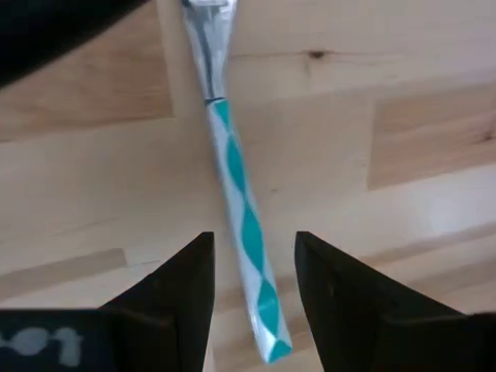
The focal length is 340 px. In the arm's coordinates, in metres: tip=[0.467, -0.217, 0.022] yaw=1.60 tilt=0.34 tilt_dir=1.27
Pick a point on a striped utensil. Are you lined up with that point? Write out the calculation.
Striped utensil: at (240, 210)
Spot straight below the gripper: (244, 225)
Gap right in the image ≈ -0.002 m
Gap up in the image ≈ 0.006 m
Image right, in the arm's axes = (cos(yaw), sin(yaw)) = (cos(1.60), sin(1.60)) = (-0.029, 1.000)
Image up, in the arm's axes = (-sin(yaw), cos(yaw)) = (-1.000, -0.029)
Move = gap right × image right + gap up × image up = -0.002 × (-0.029, 1.000) + 0.006 × (-1.000, -0.029) = (-0.006, -0.002) m
Goal = tip + move = (0.467, -0.217) + (-0.006, -0.002) = (0.461, -0.219) m
Distance to move = √((-0.006)² + (-0.002)²) = 0.006 m
Lined up (within 0.02 m)? 0.006 < 0.02, so yes
